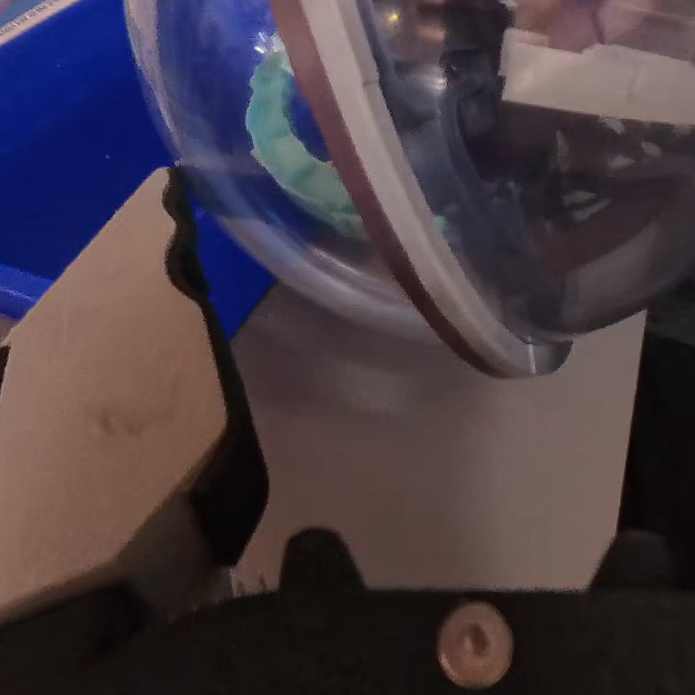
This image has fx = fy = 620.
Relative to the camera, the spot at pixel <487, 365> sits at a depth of 105 mm.
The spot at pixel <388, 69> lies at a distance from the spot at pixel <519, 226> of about 32 mm.
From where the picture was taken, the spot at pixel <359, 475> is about 329 mm away.
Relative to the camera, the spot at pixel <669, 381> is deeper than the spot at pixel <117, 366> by 412 mm.
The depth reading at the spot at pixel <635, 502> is 421 mm.
